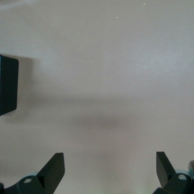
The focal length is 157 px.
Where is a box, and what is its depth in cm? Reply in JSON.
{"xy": [8, 85], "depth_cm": 61.1}
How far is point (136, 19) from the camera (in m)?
0.594
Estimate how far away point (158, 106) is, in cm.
62.8
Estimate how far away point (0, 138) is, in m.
0.720
